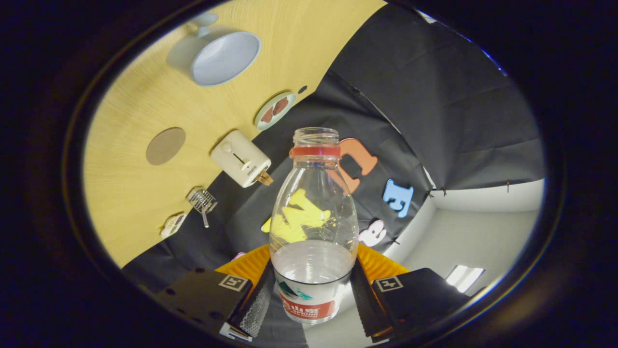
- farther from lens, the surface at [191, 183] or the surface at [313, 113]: The surface at [313, 113].
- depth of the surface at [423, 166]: 1.19 metres.
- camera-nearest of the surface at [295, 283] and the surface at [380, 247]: The surface at [295, 283].
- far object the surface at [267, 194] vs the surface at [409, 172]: The surface at [409, 172].
